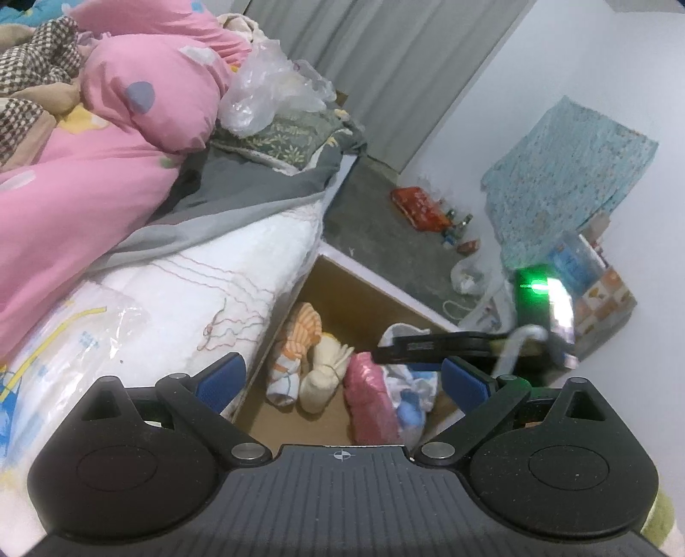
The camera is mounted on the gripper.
orange-striped sock visible?
Yes.

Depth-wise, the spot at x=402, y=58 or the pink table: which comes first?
Pink table not visible.

Which one is farther, camera-wise: the spot at x=312, y=534 or the cardboard box at x=364, y=296?
The cardboard box at x=364, y=296.

Point to the pink quilt.
x=99, y=142

what is distance between the spot at x=277, y=49 and the spot at x=585, y=328
[mm]
1221 mm.

